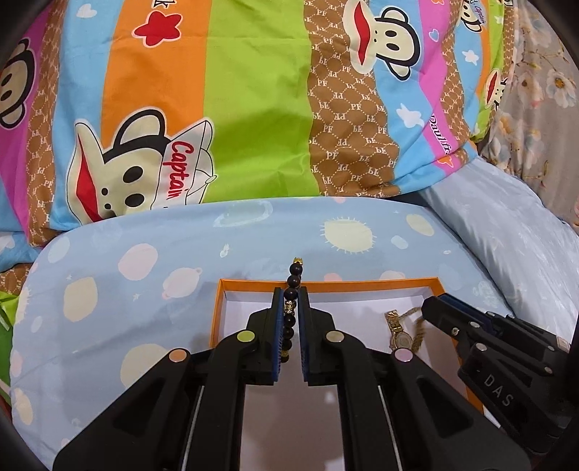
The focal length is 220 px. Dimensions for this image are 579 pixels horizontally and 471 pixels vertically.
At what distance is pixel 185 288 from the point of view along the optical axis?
0.584 ft

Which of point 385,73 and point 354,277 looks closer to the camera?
point 354,277

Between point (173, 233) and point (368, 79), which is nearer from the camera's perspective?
point (173, 233)

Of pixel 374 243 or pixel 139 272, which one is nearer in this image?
pixel 139 272

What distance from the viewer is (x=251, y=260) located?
21.6cm

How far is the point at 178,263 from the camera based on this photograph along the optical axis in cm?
19.5

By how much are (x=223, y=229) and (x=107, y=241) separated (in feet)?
0.48

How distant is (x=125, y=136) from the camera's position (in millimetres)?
190

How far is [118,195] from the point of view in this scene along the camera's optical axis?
0.21 m

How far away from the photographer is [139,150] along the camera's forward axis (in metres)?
0.21

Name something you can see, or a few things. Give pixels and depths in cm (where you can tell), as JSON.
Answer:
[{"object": "orange-rimmed box", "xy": [362, 284], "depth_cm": 18.1}, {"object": "light blue dotted sheet", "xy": [144, 261], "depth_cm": 19.0}, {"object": "dark bead bracelet", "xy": [289, 319]}, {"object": "watch", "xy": [400, 333], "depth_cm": 16.9}]

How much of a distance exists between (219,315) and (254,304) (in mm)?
35

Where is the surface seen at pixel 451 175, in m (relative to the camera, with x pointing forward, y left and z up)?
(0.375, -0.348, 0.130)

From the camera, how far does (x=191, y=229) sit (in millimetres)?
228

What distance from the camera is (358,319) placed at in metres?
0.18

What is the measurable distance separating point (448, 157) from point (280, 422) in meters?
0.55

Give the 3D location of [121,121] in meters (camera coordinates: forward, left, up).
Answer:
(0.179, 0.197, 0.134)

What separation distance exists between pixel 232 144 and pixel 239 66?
111 mm
